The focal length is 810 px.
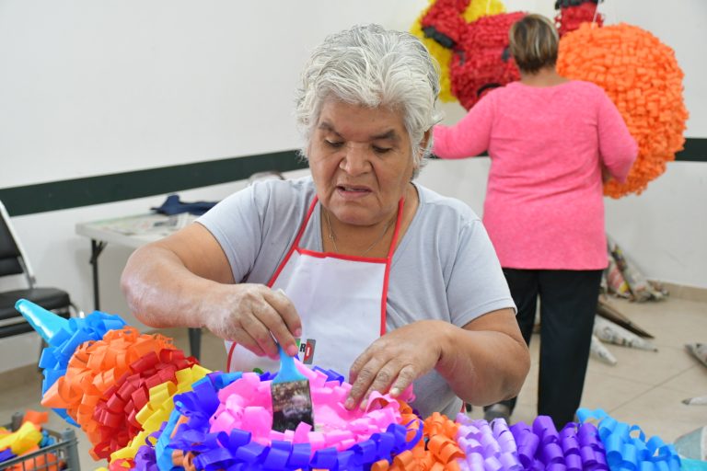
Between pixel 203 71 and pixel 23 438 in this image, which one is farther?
pixel 203 71

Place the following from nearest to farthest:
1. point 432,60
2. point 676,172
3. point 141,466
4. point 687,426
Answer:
point 141,466 → point 432,60 → point 687,426 → point 676,172

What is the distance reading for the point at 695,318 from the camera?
5.31 metres

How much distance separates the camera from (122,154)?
14.5 feet

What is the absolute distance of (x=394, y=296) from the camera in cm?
153

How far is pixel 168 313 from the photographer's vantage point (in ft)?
4.35

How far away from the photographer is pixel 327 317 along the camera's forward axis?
1.52 m

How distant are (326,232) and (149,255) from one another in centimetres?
35

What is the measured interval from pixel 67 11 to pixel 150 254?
302 centimetres

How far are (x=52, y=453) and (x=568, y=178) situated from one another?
2.24 m

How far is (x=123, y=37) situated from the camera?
4305 millimetres

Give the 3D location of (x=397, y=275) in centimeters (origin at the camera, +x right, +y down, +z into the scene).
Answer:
(8, 8, 154)

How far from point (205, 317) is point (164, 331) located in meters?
3.70

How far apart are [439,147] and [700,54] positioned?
3.15m

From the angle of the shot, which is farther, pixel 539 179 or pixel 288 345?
pixel 539 179

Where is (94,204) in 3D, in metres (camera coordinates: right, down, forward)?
(-1.38, -0.16, 4.34)

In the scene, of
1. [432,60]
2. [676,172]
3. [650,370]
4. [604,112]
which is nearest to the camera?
[432,60]

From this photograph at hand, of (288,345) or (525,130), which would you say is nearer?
(288,345)

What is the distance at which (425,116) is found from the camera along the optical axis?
1.43 metres

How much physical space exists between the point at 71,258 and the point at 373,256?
3078 millimetres

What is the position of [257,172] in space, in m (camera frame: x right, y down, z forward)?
(-0.61, -0.40, 5.14)

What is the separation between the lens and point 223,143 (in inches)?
194

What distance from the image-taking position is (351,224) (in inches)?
60.5
